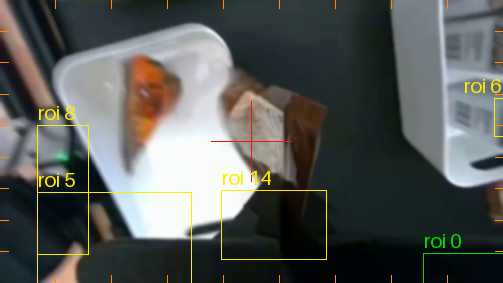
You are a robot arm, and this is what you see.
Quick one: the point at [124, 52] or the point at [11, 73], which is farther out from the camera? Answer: point at [11, 73]
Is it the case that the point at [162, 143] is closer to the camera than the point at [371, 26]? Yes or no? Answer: No.
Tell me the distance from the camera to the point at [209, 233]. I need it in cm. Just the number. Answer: 34.7
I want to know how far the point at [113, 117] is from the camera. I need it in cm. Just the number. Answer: 25.6
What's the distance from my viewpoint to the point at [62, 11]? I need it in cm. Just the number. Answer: 24.6
